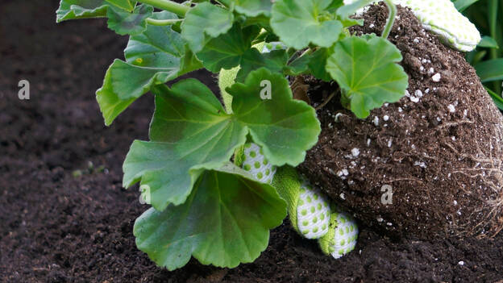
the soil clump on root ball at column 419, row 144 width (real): 9.4 cm
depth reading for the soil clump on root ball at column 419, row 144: 62.6 cm
